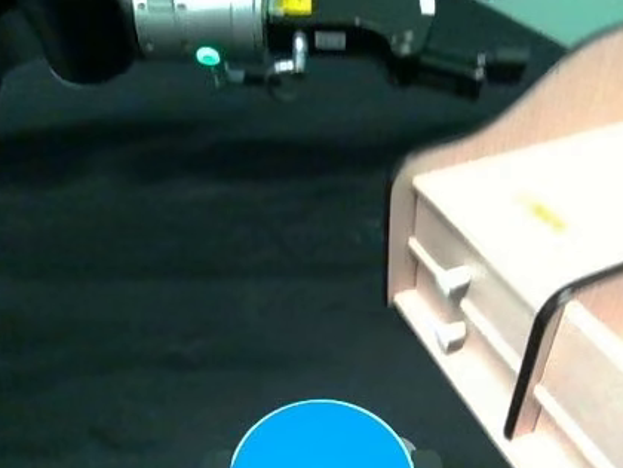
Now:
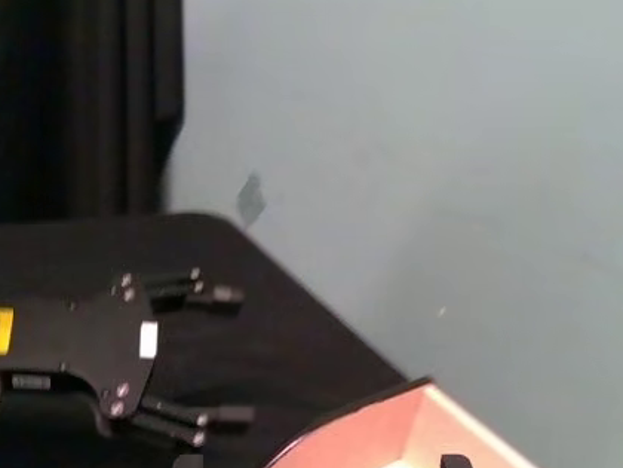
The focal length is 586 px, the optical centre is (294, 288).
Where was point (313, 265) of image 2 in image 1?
[568, 13]
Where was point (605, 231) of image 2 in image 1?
out of view
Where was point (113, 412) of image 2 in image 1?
[402, 51]
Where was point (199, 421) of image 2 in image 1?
[479, 60]
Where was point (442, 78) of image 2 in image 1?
out of view
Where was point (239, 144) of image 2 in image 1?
out of view
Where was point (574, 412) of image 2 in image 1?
out of view
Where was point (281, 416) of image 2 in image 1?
hidden
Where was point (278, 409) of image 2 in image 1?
hidden
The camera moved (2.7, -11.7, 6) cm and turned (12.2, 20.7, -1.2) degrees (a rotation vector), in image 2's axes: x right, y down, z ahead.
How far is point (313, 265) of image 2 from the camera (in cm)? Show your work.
In image 1: (568, 13)
Lens distortion: small
With the camera's turn undone = (568, 13) rotated by (-12.2, -20.7, 1.2) degrees = (332, 174)
Disparity in y = 174 - 265 = -91 px
Pixels from centre = 174 - 288 = -114 px
Depth = (focal length × move down - pixels from centre × move ahead) / disparity = (586 × (-11.7) - (-114) × 6) / (-91) = (-6856.2 - (-684)) / (-91) = -6172.2 / (-91) = 67.8 cm
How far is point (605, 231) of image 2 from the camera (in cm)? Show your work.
In image 1: out of view, so can't triangulate
Depth by eye ≈ 38.0 cm
